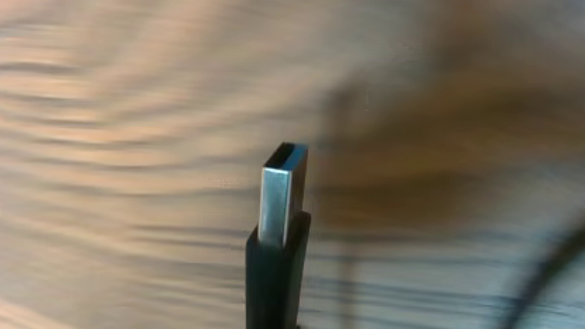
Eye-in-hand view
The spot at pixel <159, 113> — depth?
125 millimetres.
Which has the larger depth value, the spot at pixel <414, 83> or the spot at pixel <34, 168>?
It would be the spot at pixel <34, 168>.
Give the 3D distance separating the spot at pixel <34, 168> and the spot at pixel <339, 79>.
About 110 millimetres apart.
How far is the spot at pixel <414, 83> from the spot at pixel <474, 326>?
That's roughly 58 millimetres.
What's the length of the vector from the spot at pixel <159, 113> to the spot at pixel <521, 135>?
Estimated: 88 millimetres.
